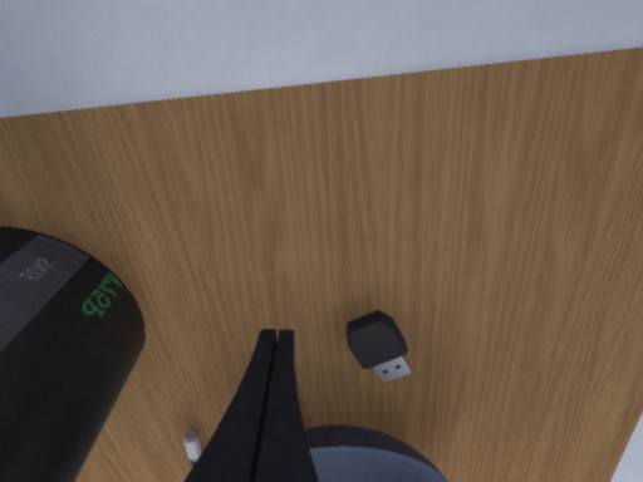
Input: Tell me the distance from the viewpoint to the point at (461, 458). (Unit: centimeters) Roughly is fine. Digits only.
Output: 19
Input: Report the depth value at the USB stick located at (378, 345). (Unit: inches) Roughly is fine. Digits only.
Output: 6
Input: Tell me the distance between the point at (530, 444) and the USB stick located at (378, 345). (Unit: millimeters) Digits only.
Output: 109
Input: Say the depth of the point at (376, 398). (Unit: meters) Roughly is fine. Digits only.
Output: 0.17
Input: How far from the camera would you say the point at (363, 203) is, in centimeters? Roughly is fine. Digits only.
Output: 12
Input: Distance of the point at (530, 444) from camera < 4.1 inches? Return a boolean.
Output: False
